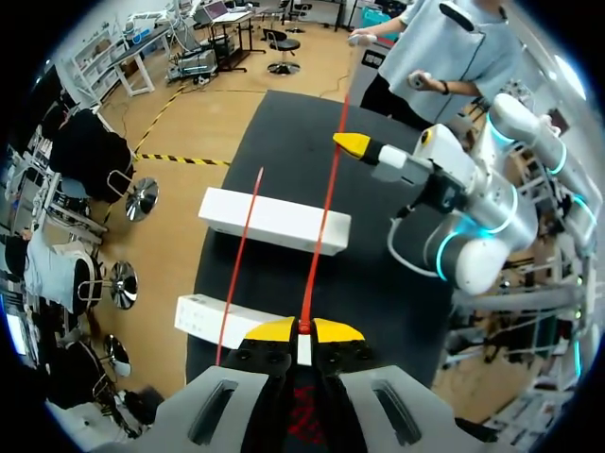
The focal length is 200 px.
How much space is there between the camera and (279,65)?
65.95 inches

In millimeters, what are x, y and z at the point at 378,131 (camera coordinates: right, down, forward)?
(238, -338, 574)

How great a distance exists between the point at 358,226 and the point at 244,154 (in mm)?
356

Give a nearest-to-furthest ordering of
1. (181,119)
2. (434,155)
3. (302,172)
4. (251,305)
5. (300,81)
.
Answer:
(434,155)
(251,305)
(302,172)
(181,119)
(300,81)

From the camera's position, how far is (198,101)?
148.0cm

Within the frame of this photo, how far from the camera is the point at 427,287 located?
1.517 ft

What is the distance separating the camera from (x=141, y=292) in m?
1.027

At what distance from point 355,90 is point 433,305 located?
5.510 ft

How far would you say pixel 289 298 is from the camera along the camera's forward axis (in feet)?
1.375

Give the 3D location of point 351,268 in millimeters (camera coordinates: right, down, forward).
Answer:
(103, 82, 452)

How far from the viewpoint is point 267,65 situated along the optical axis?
5.643ft

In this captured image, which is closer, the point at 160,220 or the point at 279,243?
the point at 279,243

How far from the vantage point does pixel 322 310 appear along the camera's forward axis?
42.1 cm

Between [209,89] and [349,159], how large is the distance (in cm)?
203.7

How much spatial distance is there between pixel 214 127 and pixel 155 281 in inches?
51.32

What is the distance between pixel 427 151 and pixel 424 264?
37.1cm

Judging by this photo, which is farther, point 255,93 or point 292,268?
point 255,93

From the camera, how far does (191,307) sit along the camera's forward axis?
289mm

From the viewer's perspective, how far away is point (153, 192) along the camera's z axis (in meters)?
1.205

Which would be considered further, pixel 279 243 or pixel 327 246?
pixel 279 243

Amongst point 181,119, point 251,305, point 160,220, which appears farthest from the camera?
point 181,119

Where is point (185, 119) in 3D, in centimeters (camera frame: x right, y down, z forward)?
(-114.1, -107.6, 140.9)

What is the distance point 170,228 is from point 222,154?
26.45 inches
